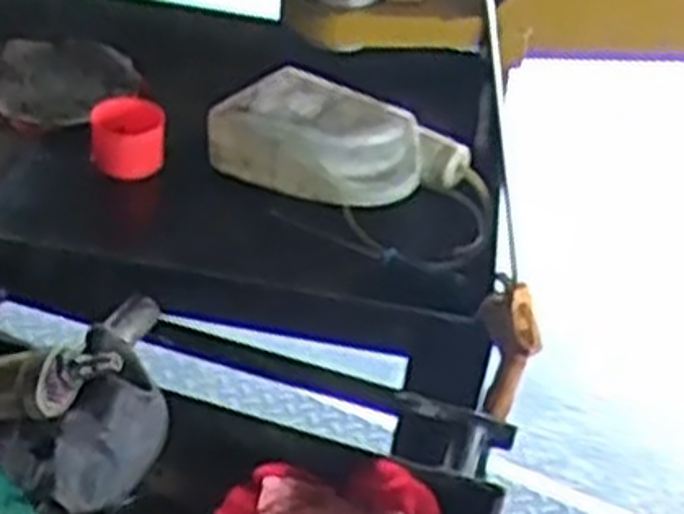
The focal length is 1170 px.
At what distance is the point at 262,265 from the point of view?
3.450ft

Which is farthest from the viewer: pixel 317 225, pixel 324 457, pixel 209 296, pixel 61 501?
pixel 317 225

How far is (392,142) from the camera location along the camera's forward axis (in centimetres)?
105.3

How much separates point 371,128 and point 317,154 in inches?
2.17

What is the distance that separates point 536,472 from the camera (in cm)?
183.4

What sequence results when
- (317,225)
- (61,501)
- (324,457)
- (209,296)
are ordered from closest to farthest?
(61,501)
(324,457)
(209,296)
(317,225)

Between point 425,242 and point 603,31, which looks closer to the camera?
point 603,31

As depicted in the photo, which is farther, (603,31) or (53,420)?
(603,31)

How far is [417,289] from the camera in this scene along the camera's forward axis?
3.262ft

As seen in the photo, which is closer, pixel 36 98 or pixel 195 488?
pixel 195 488

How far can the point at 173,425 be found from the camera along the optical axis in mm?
804

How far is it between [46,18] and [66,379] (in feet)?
2.143

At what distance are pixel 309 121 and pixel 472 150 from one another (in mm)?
151

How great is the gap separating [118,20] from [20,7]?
11.0 cm

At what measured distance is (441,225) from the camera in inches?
41.06

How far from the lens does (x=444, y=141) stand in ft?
3.461

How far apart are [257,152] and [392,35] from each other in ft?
1.126

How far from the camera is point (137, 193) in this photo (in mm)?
1123

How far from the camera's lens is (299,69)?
111.5cm

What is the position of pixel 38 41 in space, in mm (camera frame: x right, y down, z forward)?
(-328, -232, 1277)

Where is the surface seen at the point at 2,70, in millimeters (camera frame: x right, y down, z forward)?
(-339, -186, 1181)

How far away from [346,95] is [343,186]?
3.95 inches

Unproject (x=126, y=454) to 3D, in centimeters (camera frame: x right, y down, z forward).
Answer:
(-13.9, 12.8, 75.3)
